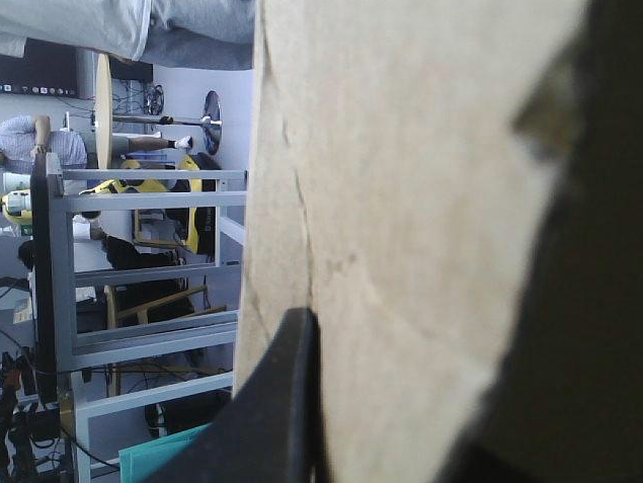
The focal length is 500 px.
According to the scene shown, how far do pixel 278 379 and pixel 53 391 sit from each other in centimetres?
239.8

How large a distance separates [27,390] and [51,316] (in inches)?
20.41

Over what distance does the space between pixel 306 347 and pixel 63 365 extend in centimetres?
226.1

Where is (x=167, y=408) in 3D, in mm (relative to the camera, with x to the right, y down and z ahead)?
(-697, 755, 2320)

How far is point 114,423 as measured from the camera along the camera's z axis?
91.18 inches

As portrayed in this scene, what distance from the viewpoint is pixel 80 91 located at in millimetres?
4560

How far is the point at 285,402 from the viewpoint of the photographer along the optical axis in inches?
3.14

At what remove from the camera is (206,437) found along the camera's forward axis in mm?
71

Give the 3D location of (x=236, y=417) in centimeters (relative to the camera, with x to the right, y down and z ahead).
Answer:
(-1.3, 2.6, 7.6)

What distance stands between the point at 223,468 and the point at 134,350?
226.5 cm

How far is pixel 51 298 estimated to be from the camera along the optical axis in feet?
6.698

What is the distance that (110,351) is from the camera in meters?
2.120

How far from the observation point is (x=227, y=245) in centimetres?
323.7

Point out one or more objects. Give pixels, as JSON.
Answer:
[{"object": "board", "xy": [401, 202]}]

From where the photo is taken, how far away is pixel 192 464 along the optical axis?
64 mm
